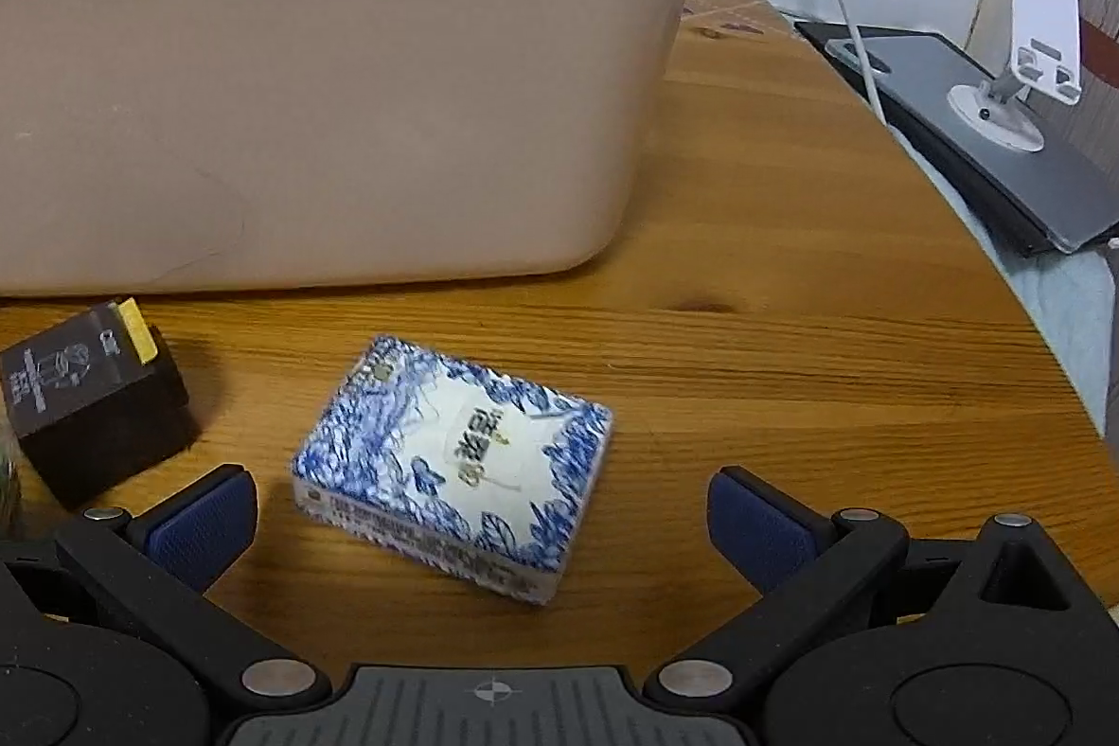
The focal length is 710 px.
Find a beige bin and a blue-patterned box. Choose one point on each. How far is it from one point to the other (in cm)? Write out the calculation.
Beige bin: at (356, 56), depth ≈ 15.7 cm
Blue-patterned box: at (461, 466), depth ≈ 15.4 cm
Offset across the image ≈ 9.7 cm
Depth offset = 15.7 - 15.4 = 0.3 cm
Total distance = √(offset across the image² + depth offset²) = √(9.7² + 0.3²) = 9.7 cm
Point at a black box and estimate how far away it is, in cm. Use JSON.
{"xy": [94, 394], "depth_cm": 14.9}
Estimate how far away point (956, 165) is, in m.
0.45
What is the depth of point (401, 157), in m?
0.18
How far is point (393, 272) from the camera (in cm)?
21.4
